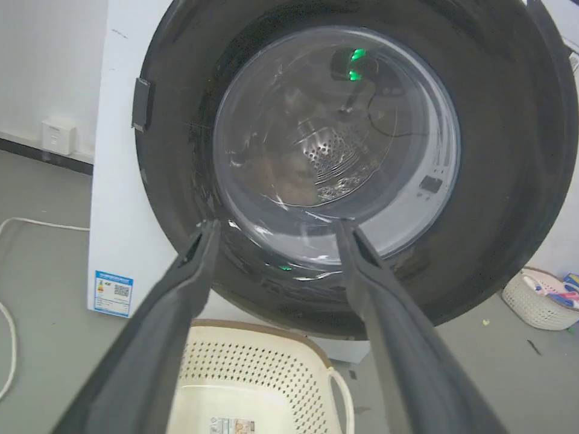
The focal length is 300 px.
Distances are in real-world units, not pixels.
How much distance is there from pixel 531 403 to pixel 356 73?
103.9 cm

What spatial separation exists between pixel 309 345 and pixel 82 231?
2.232 ft

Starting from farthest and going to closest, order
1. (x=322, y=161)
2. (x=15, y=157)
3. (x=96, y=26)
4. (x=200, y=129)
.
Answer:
(x=15, y=157)
(x=96, y=26)
(x=322, y=161)
(x=200, y=129)

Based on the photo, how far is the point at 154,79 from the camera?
0.342 meters

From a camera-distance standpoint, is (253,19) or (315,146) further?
(315,146)

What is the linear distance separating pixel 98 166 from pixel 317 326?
40.3 centimetres

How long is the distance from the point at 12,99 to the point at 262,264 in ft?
3.459

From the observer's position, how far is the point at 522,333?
1.115 meters

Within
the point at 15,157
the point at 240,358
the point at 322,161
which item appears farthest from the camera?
the point at 15,157

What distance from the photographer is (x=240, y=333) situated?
1.758 feet

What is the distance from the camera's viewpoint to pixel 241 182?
0.480 metres

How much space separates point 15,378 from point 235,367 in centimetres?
37.0

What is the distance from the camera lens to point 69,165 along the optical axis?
1.007m

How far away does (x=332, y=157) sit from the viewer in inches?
18.54

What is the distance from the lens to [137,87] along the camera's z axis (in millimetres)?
343

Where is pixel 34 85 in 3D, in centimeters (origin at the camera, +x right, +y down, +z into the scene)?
(-80.9, -41.6, 86.8)

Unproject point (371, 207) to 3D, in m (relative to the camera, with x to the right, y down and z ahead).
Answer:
(0.135, -0.016, 0.491)

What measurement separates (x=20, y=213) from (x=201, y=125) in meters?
0.727

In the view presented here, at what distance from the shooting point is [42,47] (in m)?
0.816

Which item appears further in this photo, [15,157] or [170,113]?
[15,157]

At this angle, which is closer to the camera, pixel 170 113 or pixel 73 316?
pixel 170 113

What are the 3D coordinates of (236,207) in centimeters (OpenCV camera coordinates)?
(-8.8, -1.5, 48.4)

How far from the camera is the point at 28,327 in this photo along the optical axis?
0.537m
